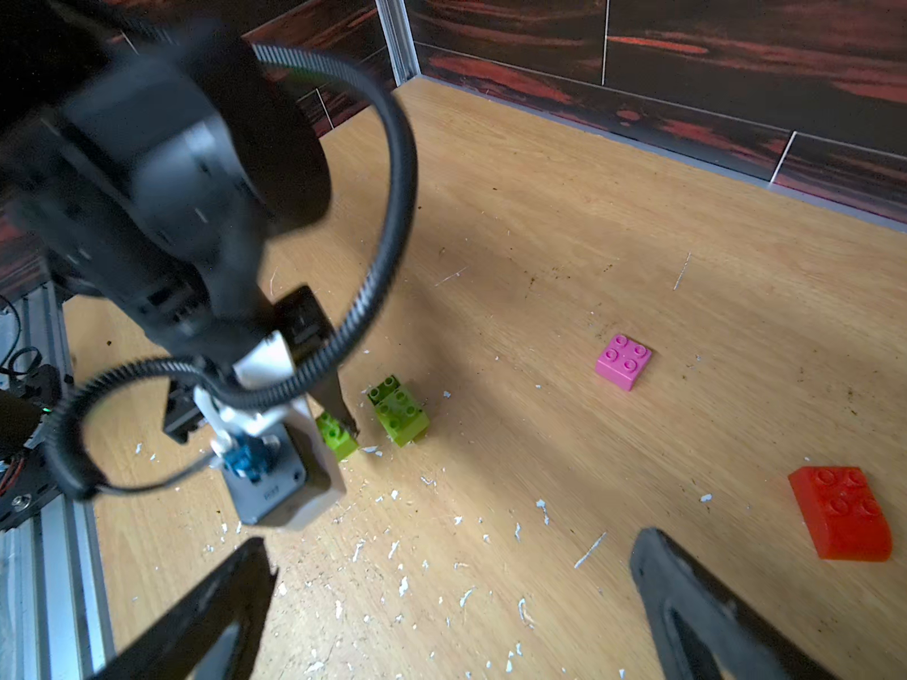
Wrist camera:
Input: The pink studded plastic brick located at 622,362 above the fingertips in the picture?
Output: Yes.
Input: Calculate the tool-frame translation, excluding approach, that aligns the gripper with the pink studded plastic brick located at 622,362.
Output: Right 14.4cm, down 6.8cm.
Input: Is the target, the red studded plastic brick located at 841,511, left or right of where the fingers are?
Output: Right.
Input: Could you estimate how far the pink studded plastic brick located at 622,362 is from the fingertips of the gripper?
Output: 26.2cm.
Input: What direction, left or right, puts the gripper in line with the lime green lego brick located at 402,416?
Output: Left.
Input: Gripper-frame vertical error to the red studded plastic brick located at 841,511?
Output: Down 9.9cm.
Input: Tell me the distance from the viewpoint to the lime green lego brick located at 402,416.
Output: 31.4cm.
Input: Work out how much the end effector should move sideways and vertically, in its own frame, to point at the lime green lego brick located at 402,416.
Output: Left 3.5cm, down 10.7cm.
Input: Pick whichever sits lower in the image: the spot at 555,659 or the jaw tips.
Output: The spot at 555,659.
